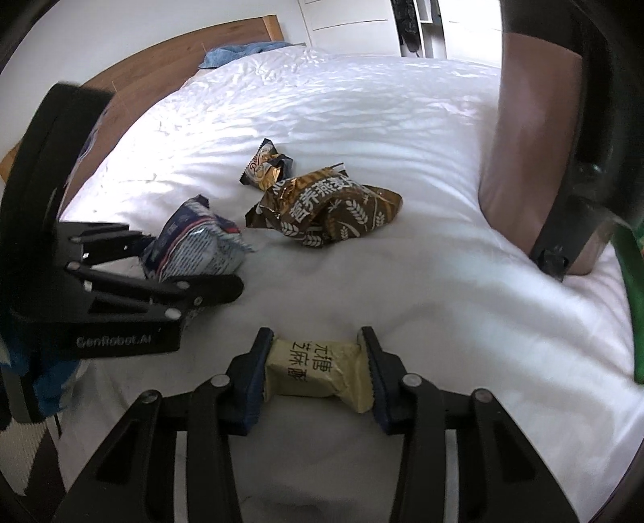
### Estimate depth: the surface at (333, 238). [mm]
160

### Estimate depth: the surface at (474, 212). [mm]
168

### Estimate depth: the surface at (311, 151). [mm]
259

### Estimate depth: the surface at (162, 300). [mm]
103

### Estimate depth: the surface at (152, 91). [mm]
764

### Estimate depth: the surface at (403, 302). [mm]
122

